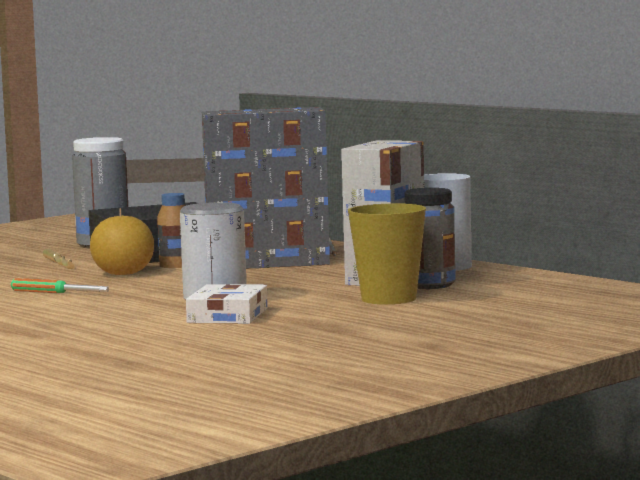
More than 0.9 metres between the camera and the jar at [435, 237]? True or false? True.
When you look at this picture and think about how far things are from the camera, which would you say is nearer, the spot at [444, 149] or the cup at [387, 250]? The cup at [387, 250] is in front.
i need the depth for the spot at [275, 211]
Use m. Looks like 2.26 metres.
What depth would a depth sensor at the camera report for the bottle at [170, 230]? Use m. The bottle at [170, 230] sits about 2.29 metres away.
